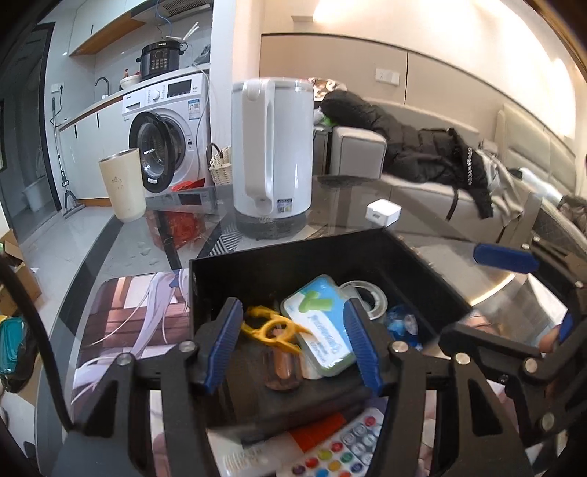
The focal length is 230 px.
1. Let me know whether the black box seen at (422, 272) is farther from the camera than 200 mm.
No
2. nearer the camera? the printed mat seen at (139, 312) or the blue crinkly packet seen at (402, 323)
The blue crinkly packet
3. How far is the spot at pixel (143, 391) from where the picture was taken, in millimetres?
Roughly 57 mm
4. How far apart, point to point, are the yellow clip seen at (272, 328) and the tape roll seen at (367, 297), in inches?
Roughly 3.7 in
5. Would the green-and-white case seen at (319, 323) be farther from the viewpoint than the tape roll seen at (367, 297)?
No
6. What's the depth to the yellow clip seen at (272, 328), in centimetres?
Roughly 16.4 cm
